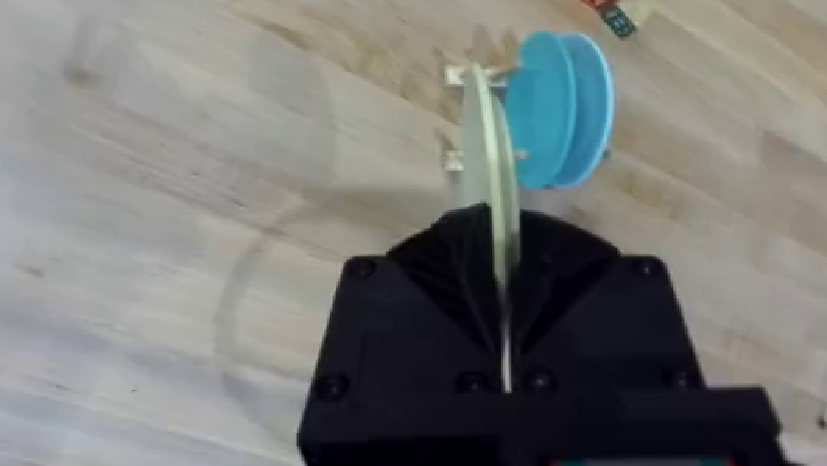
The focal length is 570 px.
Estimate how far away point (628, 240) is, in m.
0.516
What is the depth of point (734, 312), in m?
0.552
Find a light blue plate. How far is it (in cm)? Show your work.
Position in the image: (594, 81)
Endpoints: (581, 181), (589, 38)
Apparent span = √((589 − 581)² + (181 − 38)²) = 143 px
Actual span ≈ 9.9 cm
Depth = focal length × actual span / apparent span = 570 × 9.9 / 143 = 39.5 cm
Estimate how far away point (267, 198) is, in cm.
41.6
